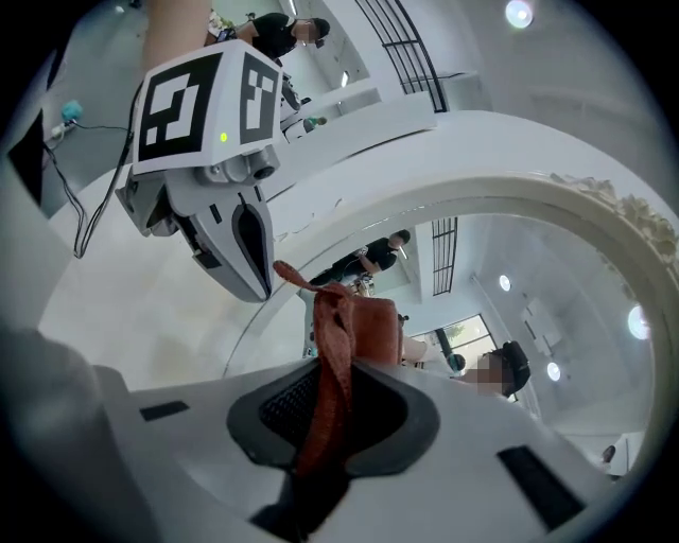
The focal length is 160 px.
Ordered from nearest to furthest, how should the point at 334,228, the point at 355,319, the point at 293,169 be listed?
the point at 355,319
the point at 334,228
the point at 293,169

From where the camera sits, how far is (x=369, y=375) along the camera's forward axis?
0.260 feet

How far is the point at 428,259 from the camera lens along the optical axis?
4.868 metres

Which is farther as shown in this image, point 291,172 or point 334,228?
point 291,172

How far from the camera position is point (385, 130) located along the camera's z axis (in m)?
0.769

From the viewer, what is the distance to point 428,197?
21.1cm

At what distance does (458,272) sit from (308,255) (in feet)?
22.144

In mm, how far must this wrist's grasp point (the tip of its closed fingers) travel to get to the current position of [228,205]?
129

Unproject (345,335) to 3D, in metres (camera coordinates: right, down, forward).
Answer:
(0.004, 0.040, 0.102)

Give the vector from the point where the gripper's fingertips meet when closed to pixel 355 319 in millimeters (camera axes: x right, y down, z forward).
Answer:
(19, -21, 7)

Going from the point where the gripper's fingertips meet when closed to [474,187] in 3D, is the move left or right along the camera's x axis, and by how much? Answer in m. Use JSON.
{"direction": "right", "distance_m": 0.205}

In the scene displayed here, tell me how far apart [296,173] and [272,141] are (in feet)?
3.495

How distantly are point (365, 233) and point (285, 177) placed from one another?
3.328 feet

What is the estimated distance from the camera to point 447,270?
519.3cm

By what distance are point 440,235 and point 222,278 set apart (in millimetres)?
5324

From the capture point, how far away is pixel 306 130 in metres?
1.733

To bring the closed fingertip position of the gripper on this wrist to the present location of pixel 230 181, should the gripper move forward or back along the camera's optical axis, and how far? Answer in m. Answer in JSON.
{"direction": "back", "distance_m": 0.022}

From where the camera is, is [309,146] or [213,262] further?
[309,146]

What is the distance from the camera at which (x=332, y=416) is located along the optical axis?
3.40 inches

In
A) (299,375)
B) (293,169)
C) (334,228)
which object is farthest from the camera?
(293,169)

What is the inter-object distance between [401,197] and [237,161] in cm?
21.6

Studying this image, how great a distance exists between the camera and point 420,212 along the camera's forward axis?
22.9 centimetres

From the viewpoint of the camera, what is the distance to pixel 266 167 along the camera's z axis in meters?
0.102

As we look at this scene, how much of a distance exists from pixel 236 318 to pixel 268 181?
1.099 meters

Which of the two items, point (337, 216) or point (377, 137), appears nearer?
point (337, 216)

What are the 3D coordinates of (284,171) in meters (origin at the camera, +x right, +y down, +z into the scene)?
(-0.366, -0.704, 0.937)

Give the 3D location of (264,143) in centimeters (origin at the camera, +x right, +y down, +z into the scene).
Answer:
(-5.1, -9.1, 8.6)
